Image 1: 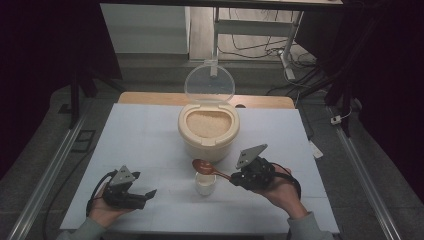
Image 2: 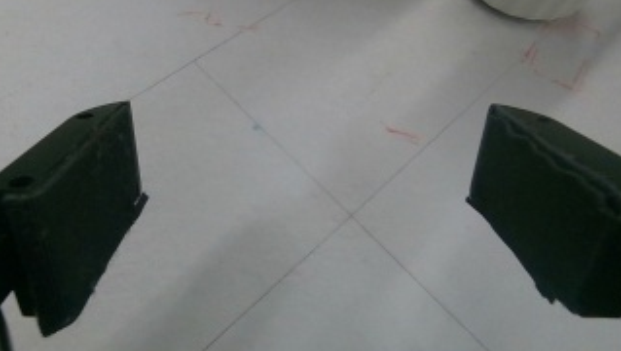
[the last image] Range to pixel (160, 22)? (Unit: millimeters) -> 183 millimeters
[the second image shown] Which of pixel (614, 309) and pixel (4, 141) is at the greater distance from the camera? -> pixel (4, 141)
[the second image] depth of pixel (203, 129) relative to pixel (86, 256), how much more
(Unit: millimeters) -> 84 millimeters
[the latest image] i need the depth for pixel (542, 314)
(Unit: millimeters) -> 144 millimeters
